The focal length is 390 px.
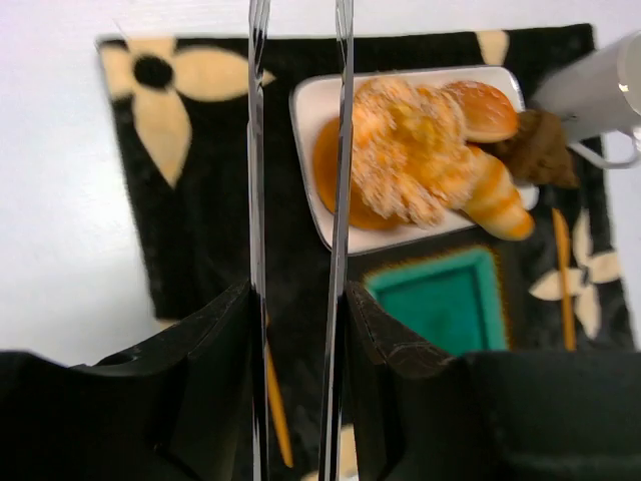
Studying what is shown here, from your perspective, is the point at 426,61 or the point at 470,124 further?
the point at 426,61

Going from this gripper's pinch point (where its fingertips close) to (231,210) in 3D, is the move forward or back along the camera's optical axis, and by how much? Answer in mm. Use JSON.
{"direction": "forward", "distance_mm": 179}

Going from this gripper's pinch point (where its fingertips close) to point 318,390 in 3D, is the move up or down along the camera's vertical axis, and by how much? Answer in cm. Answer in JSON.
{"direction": "down", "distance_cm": 11.8}

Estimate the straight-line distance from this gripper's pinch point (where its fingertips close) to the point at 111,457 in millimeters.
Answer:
101

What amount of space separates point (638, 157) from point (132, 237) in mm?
467

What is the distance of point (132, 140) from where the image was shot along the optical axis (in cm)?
29.8

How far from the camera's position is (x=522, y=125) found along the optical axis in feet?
1.209

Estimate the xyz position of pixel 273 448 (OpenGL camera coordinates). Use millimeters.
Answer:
(-35, -183, -350)

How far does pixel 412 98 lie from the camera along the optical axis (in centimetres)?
28.7

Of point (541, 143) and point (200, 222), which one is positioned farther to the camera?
point (541, 143)

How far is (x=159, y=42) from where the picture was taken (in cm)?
30.7

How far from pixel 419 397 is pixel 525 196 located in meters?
0.429

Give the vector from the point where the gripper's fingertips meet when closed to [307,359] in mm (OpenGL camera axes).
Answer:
(1, -88, -208)

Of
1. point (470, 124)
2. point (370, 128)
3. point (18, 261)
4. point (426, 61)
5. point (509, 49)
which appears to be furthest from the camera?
point (509, 49)

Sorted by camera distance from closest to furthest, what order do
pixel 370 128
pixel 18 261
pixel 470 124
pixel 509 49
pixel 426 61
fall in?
pixel 370 128 → pixel 18 261 → pixel 470 124 → pixel 426 61 → pixel 509 49

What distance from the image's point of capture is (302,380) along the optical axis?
14.05 inches

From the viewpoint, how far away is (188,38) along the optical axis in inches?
12.43

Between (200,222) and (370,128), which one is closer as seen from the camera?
(370,128)

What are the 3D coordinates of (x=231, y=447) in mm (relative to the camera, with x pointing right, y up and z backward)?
(-22, -55, -107)

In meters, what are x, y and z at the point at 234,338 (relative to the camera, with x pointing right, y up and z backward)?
(-0.022, -0.026, -0.110)

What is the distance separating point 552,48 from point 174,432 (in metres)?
0.544

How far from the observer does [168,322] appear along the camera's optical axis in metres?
0.308

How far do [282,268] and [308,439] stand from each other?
16.3cm

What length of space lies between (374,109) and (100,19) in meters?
0.235

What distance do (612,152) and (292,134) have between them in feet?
1.424

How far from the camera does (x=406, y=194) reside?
0.286 metres

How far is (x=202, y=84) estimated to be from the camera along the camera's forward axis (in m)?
0.318
